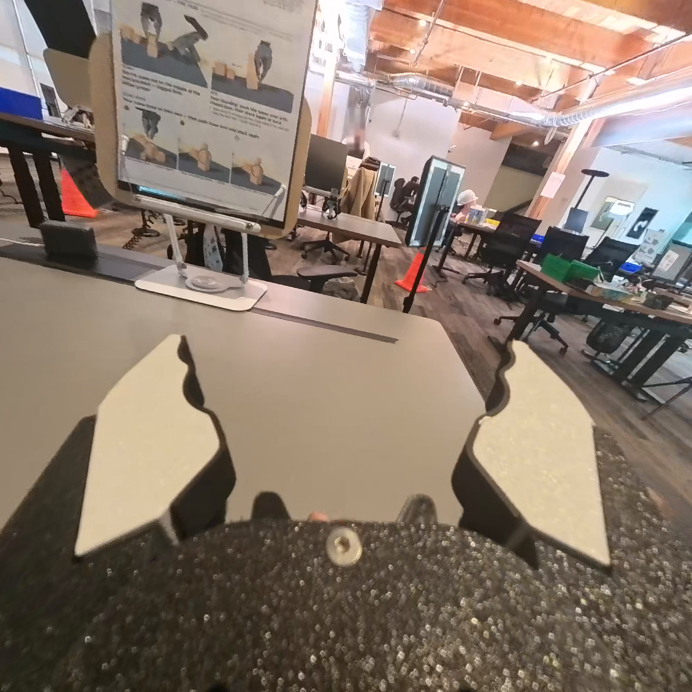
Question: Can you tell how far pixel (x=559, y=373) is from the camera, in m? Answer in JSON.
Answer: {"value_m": 2.407}

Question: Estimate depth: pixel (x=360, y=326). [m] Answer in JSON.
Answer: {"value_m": 0.633}

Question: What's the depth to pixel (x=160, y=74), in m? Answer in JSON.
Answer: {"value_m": 0.446}

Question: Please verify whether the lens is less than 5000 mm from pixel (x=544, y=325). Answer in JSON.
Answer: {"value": true}

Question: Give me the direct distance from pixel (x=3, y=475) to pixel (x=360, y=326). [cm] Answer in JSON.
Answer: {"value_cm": 52.6}

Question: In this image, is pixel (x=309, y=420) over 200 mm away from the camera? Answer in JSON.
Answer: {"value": true}

